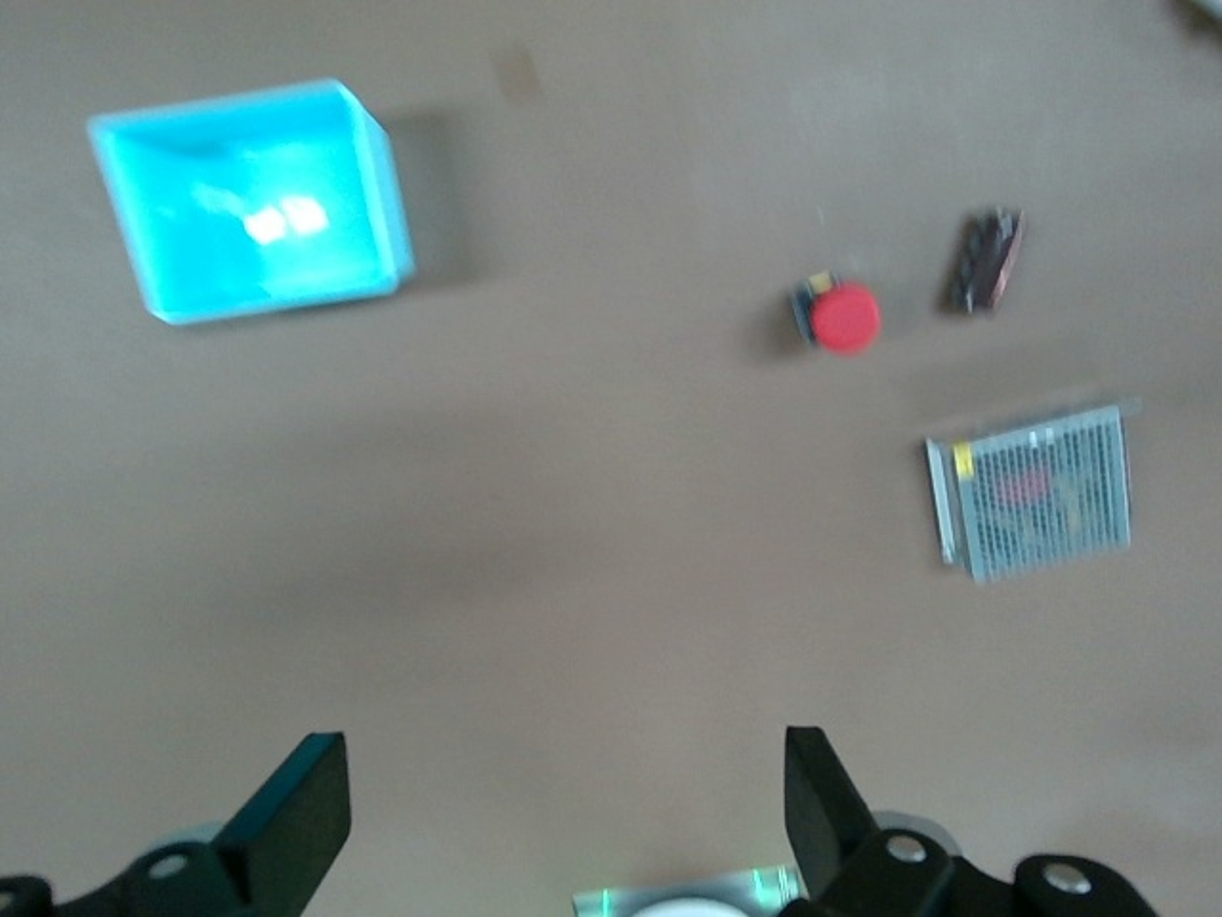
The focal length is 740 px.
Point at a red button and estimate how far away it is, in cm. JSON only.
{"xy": [846, 319], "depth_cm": 42.6}
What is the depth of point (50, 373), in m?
0.507
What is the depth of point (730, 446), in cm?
52.2
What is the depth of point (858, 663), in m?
0.572
